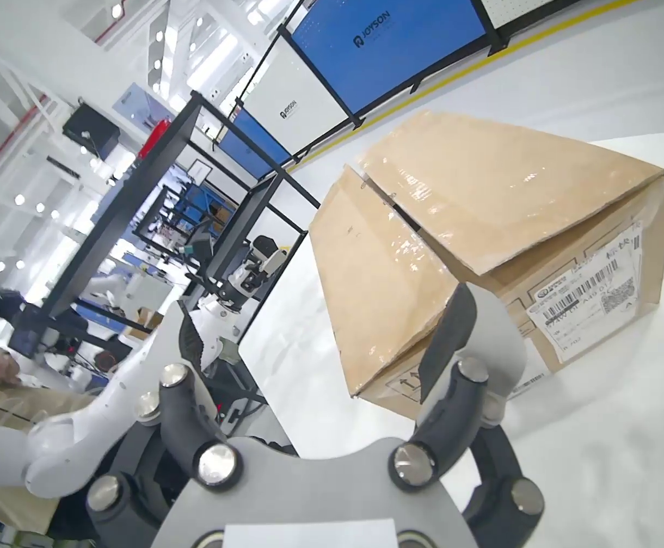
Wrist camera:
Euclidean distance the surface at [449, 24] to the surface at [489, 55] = 14 in
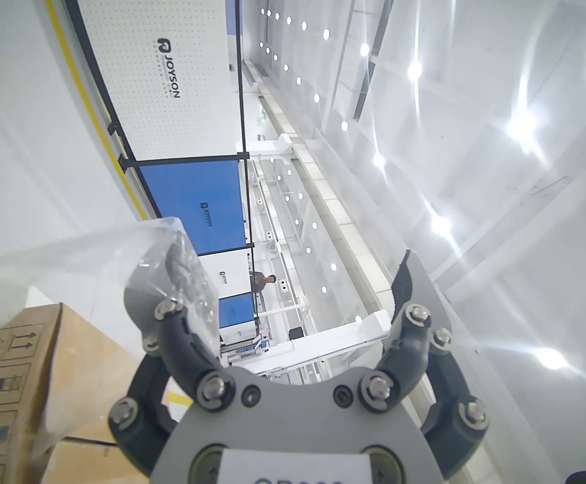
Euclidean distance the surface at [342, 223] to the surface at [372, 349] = 198 in
